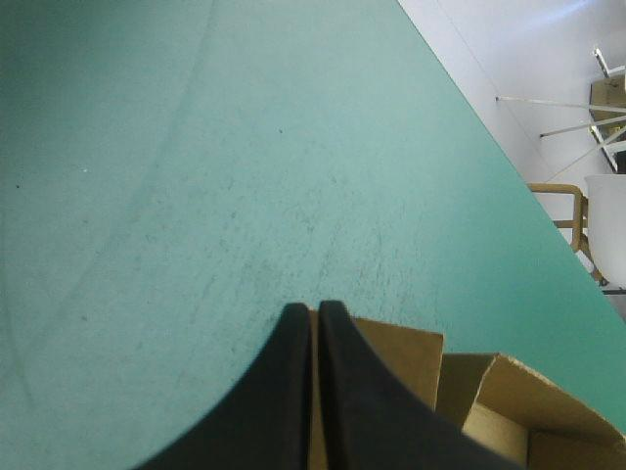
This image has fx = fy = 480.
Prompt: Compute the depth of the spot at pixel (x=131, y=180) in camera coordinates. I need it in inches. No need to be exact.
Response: About 11 inches.

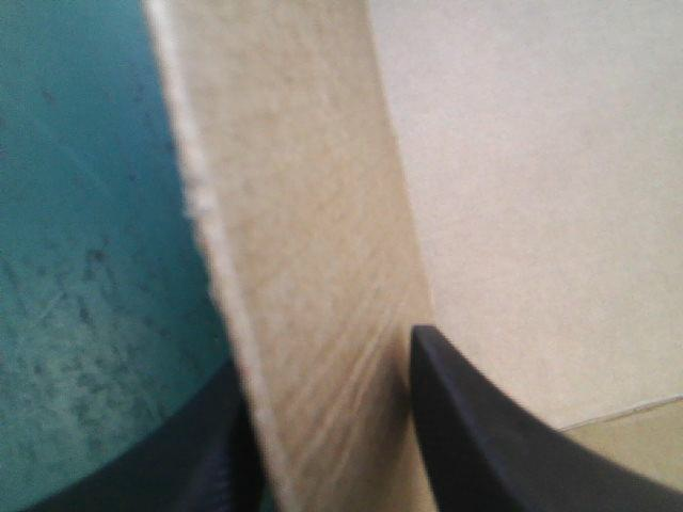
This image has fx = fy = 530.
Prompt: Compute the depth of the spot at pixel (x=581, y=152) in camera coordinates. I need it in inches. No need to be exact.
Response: About 7 inches.

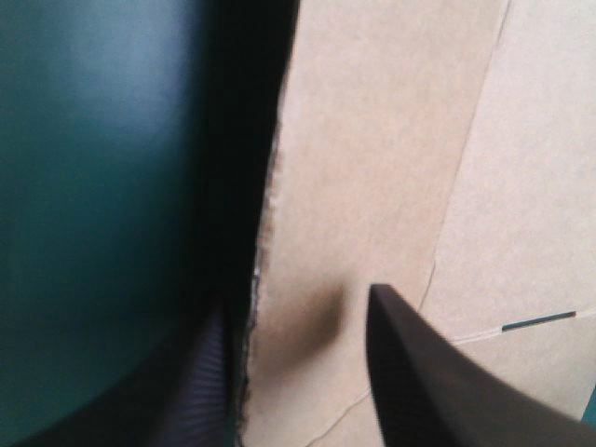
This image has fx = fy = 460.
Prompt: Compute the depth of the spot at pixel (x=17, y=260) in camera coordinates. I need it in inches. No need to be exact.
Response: About 4 inches.

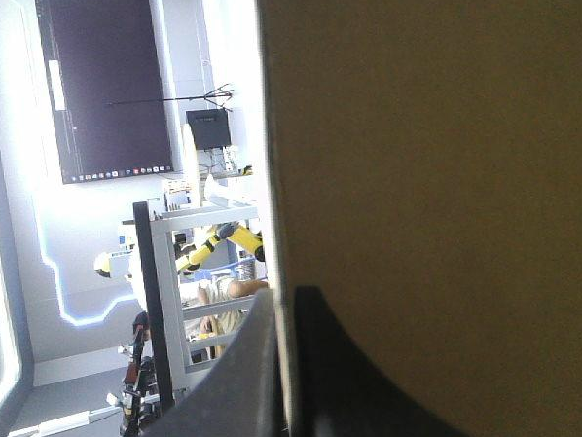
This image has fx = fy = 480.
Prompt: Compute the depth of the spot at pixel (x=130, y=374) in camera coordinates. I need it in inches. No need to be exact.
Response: About 77 inches.

